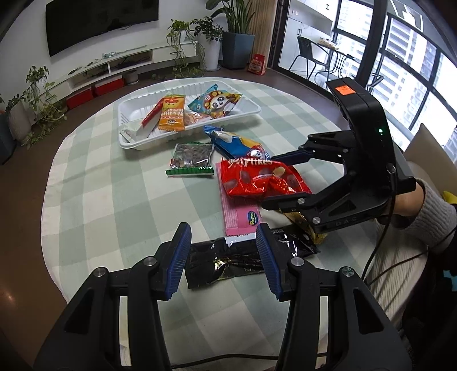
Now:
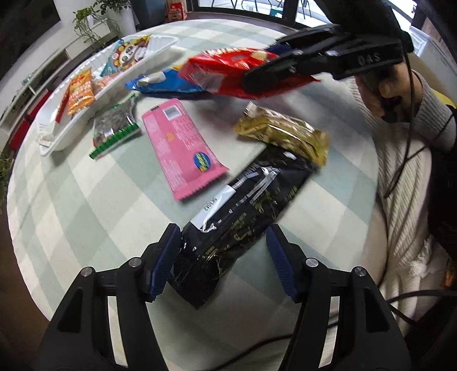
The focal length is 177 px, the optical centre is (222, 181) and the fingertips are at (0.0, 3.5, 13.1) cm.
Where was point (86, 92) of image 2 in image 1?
[178, 118]
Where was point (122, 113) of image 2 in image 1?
[203, 153]
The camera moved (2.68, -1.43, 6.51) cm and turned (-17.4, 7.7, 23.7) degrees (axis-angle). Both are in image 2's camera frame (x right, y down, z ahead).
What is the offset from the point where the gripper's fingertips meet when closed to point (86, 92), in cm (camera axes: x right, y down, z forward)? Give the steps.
Same point in image 1: (178, 118)
Lens distortion: too large to triangulate
Depth ≈ 16.8 cm
Right of the camera ≈ -19.3 cm
Down from the camera ≈ -12.6 cm
Offset = (right, down, depth) - fingertips = (-19.3, -12.6, 16.8) - (0.0, 3.5, 13.1) = (-19.3, -16.1, 3.7) cm
Would closing now pinch that exact spot? no
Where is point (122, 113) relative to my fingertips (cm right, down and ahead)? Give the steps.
Same point in image 1: (203, 153)
Lens distortion: too large to triangulate
Depth ≈ 17.9 cm
Right of the camera ≈ -12.2 cm
Down from the camera ≈ -8.3 cm
Offset = (right, down, depth) - fingertips = (-12.2, -8.3, 17.9) - (0.0, 3.5, 13.1) = (-12.2, -11.8, 4.8) cm
Would closing now pinch that exact spot? no
